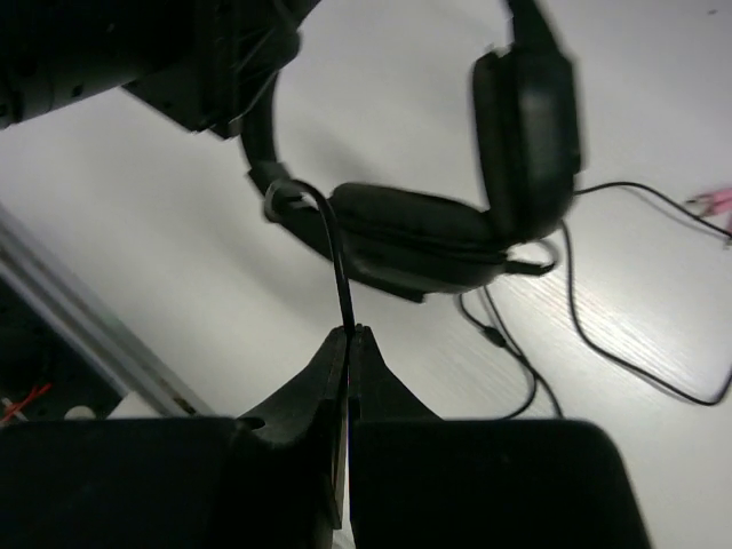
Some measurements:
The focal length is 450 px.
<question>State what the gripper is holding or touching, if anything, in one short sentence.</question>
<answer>The gripper is holding a thin black cord.</answer>
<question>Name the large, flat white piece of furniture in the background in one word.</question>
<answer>Table</answer>
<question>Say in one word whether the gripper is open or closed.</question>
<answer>Closed</answer>
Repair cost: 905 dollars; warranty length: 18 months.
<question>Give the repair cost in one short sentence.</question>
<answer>The repair cost is 905 dollars.</answer>
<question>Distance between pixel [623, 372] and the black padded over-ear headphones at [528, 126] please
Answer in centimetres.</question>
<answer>About 27.6 cm</answer>
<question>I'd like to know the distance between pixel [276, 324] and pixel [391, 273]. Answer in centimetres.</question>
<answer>About 22.0 cm</answer>
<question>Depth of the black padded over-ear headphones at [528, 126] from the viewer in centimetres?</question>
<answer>About 17.8 cm</answer>
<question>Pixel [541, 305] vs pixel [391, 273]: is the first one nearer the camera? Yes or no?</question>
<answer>No</answer>
